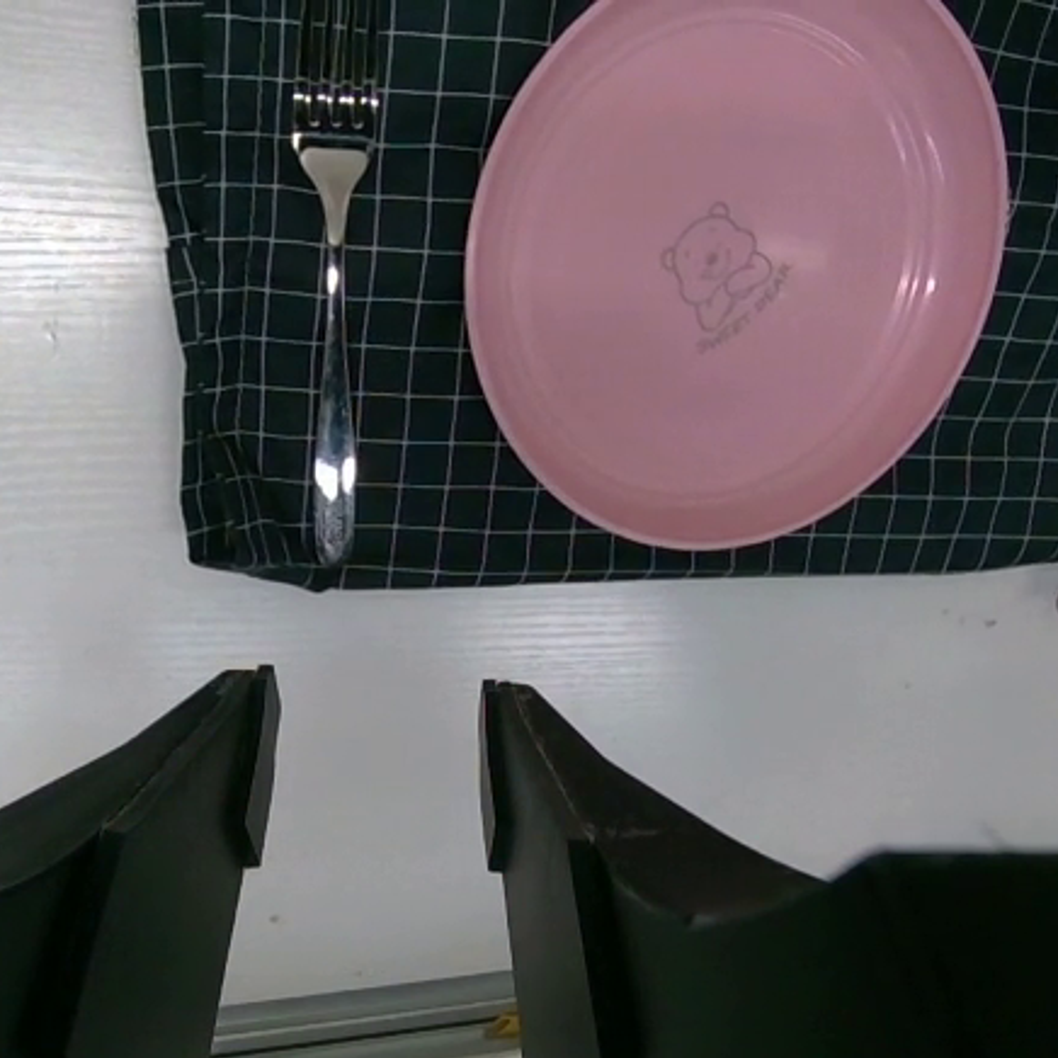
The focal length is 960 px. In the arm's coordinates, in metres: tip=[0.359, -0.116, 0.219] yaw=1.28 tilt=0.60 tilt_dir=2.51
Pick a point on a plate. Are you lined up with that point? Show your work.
Plate: at (741, 205)
Spot straight below the gripper: (269, 460)
Error right in the picture ≈ 0.168 m
Error up in the picture ≈ 0.087 m
Picture right, in the arm's axes = (cos(yaw), sin(yaw)) = (cos(1.28), sin(1.28)) = (0.287, 0.958)
Picture up, in the arm's axes = (-sin(yaw), cos(yaw)) = (-0.958, 0.287)
Move = error right × picture right + error up × picture up = 0.168 × (0.287, 0.958) + 0.087 × (-0.958, 0.287) = (-0.035, 0.186) m
Goal = tip + move = (0.359, -0.116) + (-0.035, 0.186) = (0.324, 0.070) m
Distance to move = √((-0.035)² + 0.186²) = 0.189 m
Lined up (within 0.02 m)? 0.189 ≥ 0.02, so no
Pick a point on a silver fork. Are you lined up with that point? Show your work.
Silver fork: at (331, 90)
Spot straight below the gripper: (269, 460)
Error right in the picture ≈ 0.022 m
Error up in the picture ≈ 0.117 m
Picture right, in the arm's axes = (cos(yaw), sin(yaw)) = (cos(1.28), sin(1.28)) = (0.287, 0.958)
Picture up, in the arm's axes = (-sin(yaw), cos(yaw)) = (-0.958, 0.287)
Move = error right × picture right + error up × picture up = 0.022 × (0.287, 0.958) + 0.117 × (-0.958, 0.287) = (-0.106, 0.055) m
Goal = tip + move = (0.359, -0.116) + (-0.106, 0.055) = (0.253, -0.061) m
Distance to move = √((-0.106)² + 0.055²) = 0.119 m
Lined up (within 0.02 m)? 0.119 ≥ 0.02, so no
